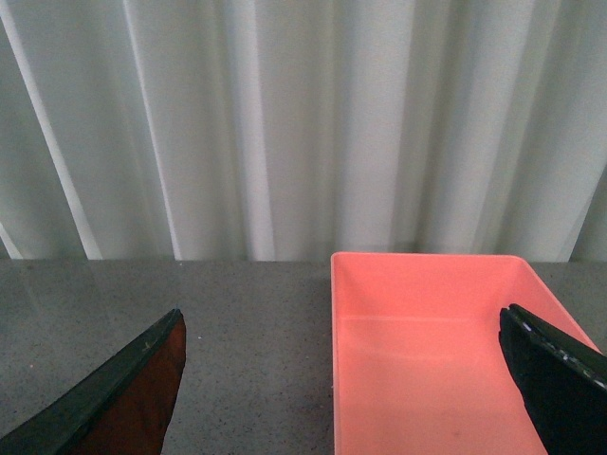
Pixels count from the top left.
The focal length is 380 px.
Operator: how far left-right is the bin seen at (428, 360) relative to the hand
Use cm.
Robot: Right: 14.6 cm.
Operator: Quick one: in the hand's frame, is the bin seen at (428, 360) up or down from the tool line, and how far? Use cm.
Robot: Down: 30.3 cm.
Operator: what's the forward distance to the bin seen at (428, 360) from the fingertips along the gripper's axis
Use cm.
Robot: 25.0 cm.
